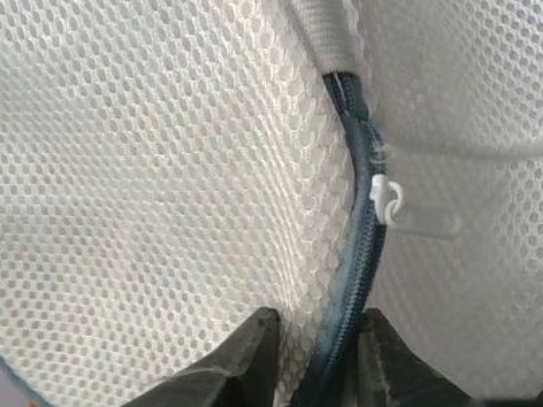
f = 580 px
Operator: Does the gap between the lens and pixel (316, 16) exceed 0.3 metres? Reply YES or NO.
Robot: NO.
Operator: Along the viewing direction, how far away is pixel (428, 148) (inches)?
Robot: 6.0
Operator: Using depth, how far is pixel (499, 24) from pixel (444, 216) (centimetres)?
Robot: 5.7
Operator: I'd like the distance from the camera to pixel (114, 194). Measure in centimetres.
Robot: 18.1
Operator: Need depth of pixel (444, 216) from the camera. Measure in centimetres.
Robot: 15.0
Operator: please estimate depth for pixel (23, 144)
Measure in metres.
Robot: 0.190
